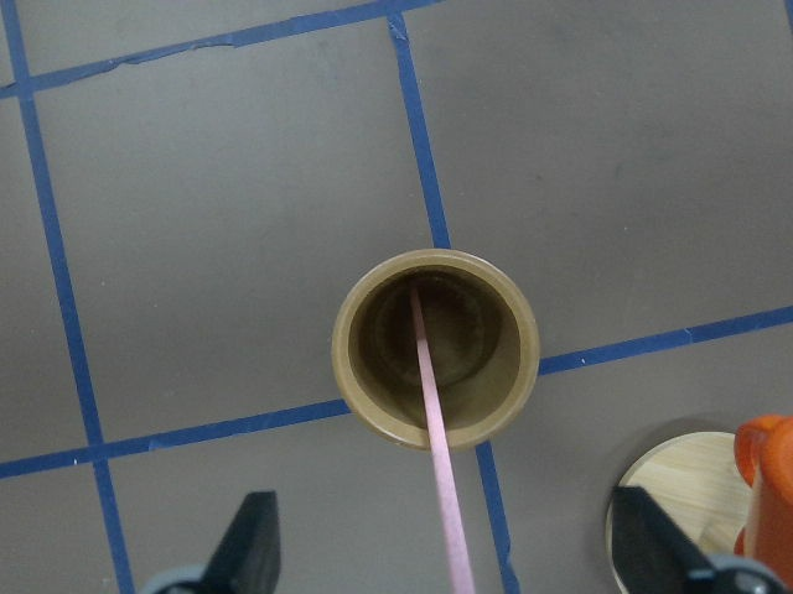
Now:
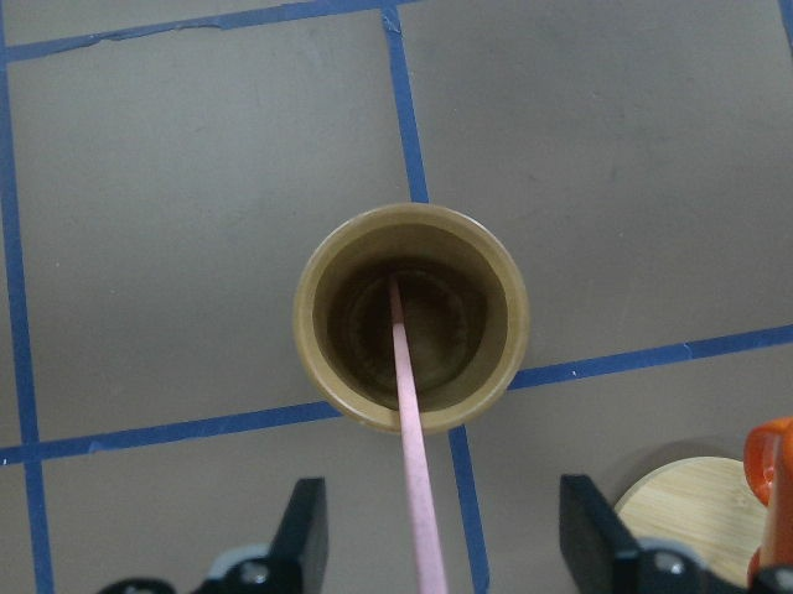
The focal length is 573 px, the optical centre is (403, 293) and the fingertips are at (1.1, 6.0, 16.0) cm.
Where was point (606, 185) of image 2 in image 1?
[611, 181]
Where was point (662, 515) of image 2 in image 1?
[664, 486]
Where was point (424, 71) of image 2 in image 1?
[432, 77]
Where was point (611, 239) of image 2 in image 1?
[616, 234]
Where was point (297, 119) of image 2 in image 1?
[314, 132]
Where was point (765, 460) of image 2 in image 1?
[752, 452]
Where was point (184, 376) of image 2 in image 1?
[226, 379]
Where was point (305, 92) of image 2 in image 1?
[319, 105]
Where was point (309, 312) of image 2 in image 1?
[345, 349]
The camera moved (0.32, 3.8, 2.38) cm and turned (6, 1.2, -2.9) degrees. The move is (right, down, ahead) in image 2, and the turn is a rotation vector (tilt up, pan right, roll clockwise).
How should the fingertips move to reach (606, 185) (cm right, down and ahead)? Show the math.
Same point in image 1: (611, 181)
Lens distortion: small
With the camera's turn undone = (611, 181) rotated by (-6, -1.2, 2.9) degrees = (599, 253)
Shift in y = 253 - 185 = 68 px
Pixels from centre = 253 - 293 = -40 px
Depth = (focal length * move down - pixels from centre * move ahead) / shift = (573 * 3.8 - (-40) * 2.38) / 68 = (2177.4 - (-95.2)) / 68 = 2272.6 / 68 = 33.4 cm
Right of the camera = (x - centre x) * depth / focal length = (606 - 403) * 33.4 / 573 = 11.8 cm
Down from the camera = (y - centre y) * depth / focal length = (185 - 293) * 33.4 / 573 = -6.3 cm
From the fingertips = (right, down, depth) - fingertips = (11.8, -6.3, 33.4) - (1.1, 6.0, 16.0) = (10.7, -12.3, 17.4) cm
Between the fingers? no
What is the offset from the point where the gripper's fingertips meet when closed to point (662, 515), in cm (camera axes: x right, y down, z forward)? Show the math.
Same point in image 1: (664, 486)
Lens distortion: small
With the camera's turn undone = (664, 486) rotated by (-6, -1.2, 2.9) degrees = (649, 567)
Shift in y = 567 - 515 = 52 px
Pixels from centre = 567 - 293 = 274 px
Depth = (focal length * move down - pixels from centre * move ahead) / shift = (573 * 3.8 - 274 * 2.38) / 52 = (2177.4 - 652.12) / 52 = 1525.28 / 52 = 29.3 cm
Right of the camera = (x - centre x) * depth / focal length = (662 - 403) * 29.3 / 573 = 13.2 cm
Down from the camera = (y - centre y) * depth / focal length = (515 - 293) * 29.3 / 573 = 11.4 cm
From the fingertips = (right, down, depth) - fingertips = (13.2, 11.4, 29.3) - (1.1, 6.0, 16.0) = (12.1, 5.4, 13.3) cm
Between the fingers? no
